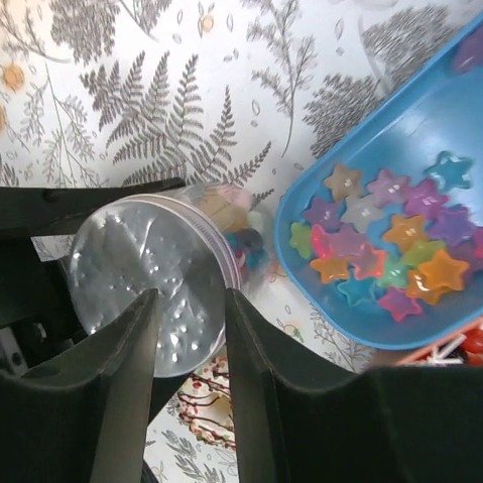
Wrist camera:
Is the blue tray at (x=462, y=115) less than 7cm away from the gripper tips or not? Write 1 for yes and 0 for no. 0
